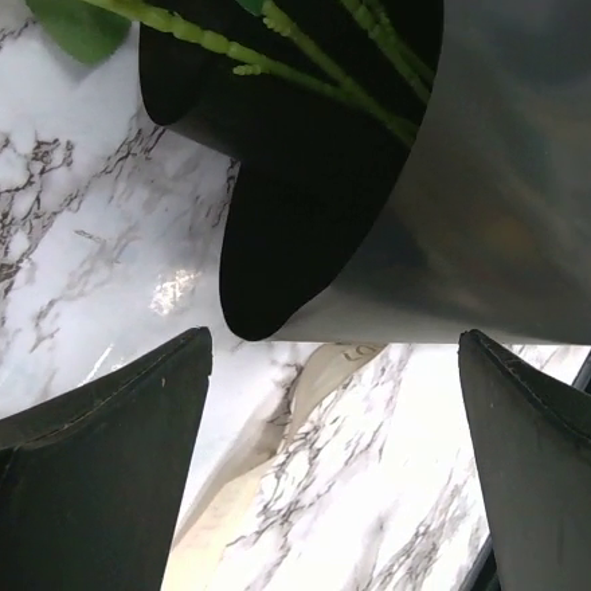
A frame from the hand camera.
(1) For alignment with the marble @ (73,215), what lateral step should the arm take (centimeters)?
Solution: left 9.0
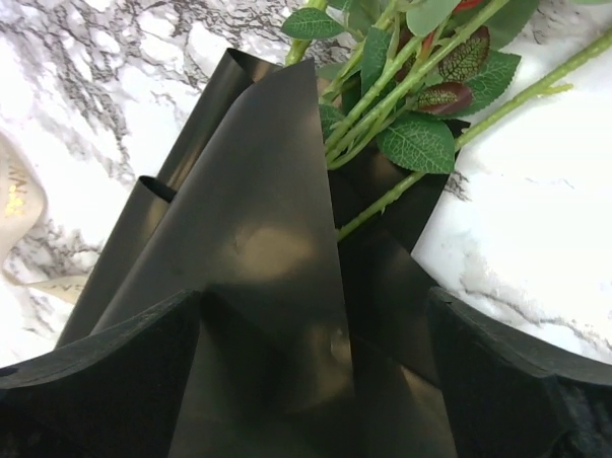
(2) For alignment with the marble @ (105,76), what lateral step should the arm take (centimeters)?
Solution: left 13.4
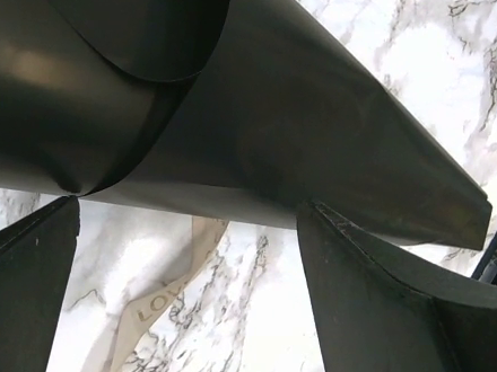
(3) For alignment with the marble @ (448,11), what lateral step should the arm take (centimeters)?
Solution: right 14.4
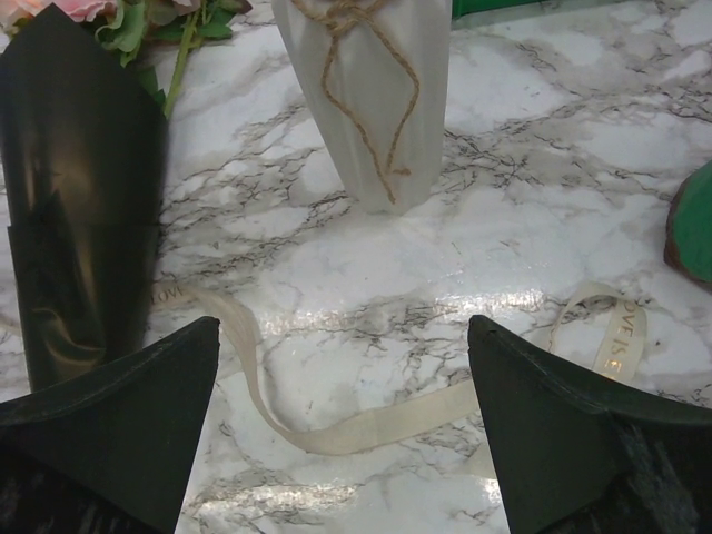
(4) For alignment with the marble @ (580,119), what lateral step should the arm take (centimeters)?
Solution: right 19.0
